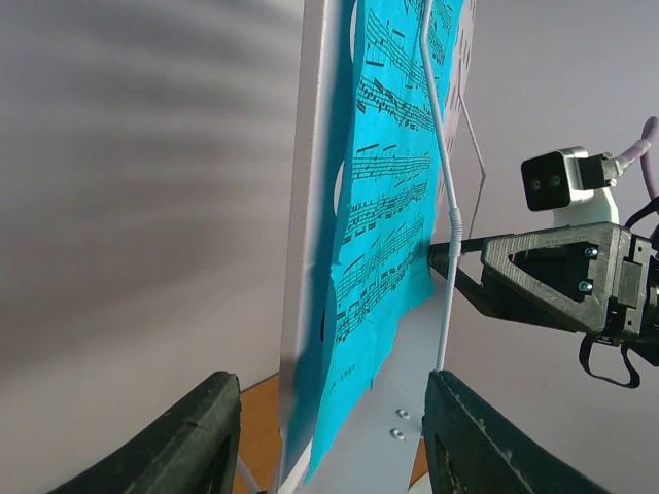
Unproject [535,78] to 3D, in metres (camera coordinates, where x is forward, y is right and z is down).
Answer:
(0.715, 0.376, -0.304)

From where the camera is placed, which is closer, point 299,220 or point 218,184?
point 299,220

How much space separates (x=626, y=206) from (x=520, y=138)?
0.686 ft

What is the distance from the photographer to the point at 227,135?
1.874 feet

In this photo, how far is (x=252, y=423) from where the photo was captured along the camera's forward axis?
79.6 centimetres

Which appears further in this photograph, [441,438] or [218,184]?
[218,184]

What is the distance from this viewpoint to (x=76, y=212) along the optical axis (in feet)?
1.49

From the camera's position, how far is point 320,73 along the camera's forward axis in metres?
0.09

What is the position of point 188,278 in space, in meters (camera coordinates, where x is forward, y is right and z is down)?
(0.624, -0.213, 0.047)

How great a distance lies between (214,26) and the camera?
49.2 centimetres

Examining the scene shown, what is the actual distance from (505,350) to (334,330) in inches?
31.76

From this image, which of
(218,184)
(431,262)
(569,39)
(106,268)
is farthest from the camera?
(569,39)

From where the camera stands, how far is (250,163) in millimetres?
627

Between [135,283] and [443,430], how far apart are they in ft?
1.81

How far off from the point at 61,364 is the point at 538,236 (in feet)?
1.87

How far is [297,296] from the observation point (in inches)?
4.28

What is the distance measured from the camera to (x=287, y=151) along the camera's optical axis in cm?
67.9
